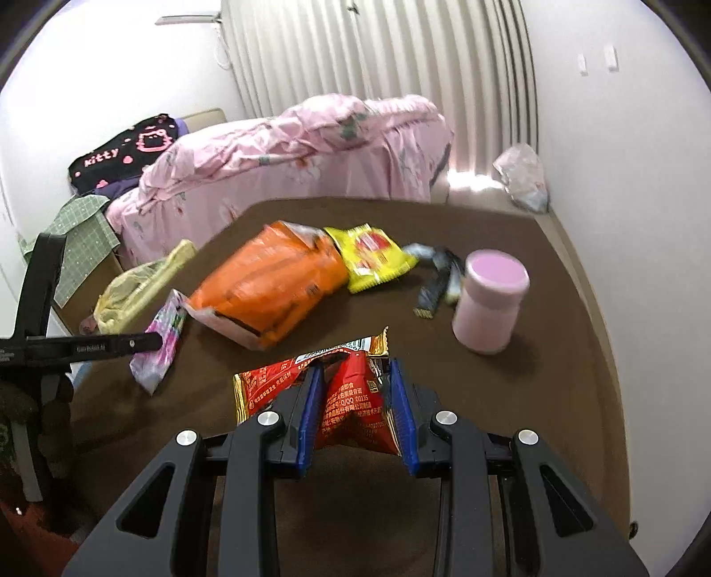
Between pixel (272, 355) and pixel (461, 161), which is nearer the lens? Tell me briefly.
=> Pixel (272, 355), it seems.
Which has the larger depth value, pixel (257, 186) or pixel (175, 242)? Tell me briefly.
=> That would be pixel (175, 242).
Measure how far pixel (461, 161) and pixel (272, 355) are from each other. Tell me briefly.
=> About 226.8 centimetres, straight-line.
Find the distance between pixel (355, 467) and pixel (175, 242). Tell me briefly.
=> Straight line: 118.3 centimetres.
